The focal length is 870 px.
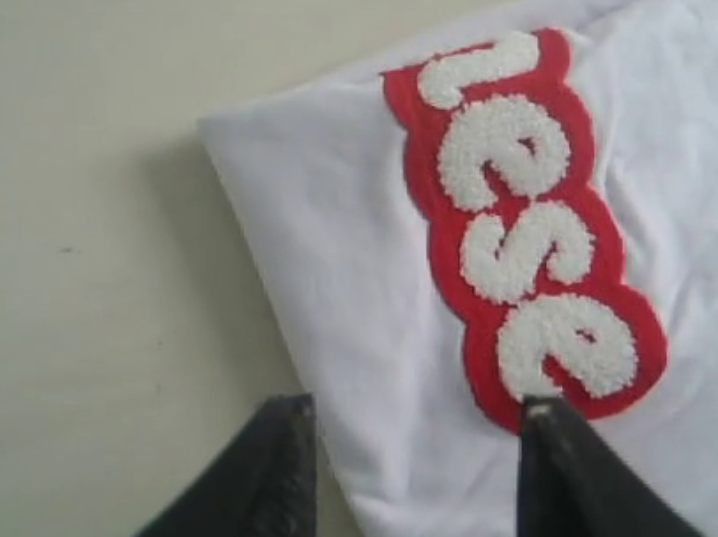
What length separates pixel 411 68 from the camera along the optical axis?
0.297 meters

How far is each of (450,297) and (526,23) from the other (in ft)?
0.349

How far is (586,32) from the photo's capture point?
30.2cm

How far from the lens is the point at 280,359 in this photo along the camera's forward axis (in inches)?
12.28

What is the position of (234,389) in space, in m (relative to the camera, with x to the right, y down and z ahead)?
(-0.043, 0.042, 0.309)

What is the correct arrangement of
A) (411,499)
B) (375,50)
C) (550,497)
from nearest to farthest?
(550,497), (411,499), (375,50)

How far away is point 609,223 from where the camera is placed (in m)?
0.301

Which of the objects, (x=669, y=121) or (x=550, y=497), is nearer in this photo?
(x=550, y=497)

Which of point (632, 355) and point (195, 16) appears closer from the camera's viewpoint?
point (632, 355)

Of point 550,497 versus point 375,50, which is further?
point 375,50

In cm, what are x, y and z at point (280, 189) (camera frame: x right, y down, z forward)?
(-2.7, -2.7, 29.7)

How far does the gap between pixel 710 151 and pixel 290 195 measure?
153 mm

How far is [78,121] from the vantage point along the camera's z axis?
0.329 m

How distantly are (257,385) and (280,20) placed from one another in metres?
0.141

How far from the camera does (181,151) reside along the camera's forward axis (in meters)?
0.327

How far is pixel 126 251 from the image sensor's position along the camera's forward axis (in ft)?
1.047

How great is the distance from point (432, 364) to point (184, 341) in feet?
0.288

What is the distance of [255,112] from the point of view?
30.1 cm

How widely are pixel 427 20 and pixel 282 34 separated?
57 millimetres

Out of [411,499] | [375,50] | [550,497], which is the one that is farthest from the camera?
[375,50]

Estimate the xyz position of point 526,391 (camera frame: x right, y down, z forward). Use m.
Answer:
(0.055, 0.041, 0.287)

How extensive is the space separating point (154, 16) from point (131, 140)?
0.167 feet

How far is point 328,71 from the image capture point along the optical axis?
334 mm
